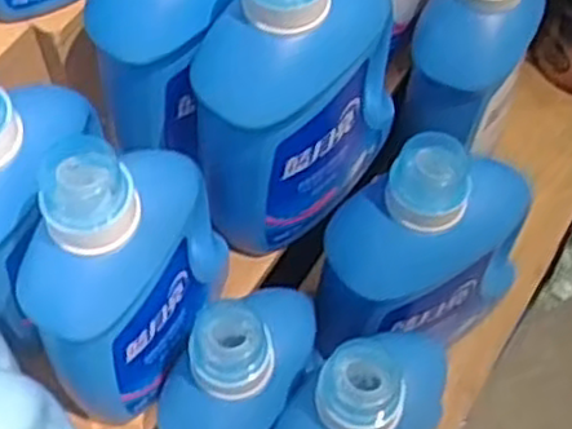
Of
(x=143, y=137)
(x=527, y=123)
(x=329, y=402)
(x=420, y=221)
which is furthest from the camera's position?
(x=527, y=123)

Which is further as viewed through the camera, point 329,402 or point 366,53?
point 366,53

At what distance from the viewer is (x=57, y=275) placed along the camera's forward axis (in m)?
0.597

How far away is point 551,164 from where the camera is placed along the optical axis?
104.5cm

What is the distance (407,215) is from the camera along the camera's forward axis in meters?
0.695

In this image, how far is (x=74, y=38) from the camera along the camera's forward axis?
2.552ft

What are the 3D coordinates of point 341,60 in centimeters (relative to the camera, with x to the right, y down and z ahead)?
(4.2, -11.6, 68.1)

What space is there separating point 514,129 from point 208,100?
1.642 ft

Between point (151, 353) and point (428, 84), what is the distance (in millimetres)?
387

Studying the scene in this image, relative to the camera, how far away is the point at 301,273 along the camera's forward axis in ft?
3.015

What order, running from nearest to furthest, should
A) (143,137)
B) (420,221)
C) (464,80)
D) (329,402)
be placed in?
1. (329,402)
2. (420,221)
3. (143,137)
4. (464,80)

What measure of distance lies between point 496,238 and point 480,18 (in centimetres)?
21.0

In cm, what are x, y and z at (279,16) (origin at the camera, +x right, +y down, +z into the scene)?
(-0.4, -13.7, 62.3)

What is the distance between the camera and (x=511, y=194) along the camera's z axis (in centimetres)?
76.3

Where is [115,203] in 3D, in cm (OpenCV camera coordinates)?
(-10.8, -0.7, 56.4)

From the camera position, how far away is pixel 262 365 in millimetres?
667

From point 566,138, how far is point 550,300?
0.642 metres

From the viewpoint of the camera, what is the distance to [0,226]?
0.629 meters

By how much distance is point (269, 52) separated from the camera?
655 mm

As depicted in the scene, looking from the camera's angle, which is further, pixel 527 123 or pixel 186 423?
pixel 527 123

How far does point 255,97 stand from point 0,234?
0.685 ft

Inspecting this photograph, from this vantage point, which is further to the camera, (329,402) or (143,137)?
(143,137)

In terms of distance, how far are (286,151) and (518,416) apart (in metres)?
1.197
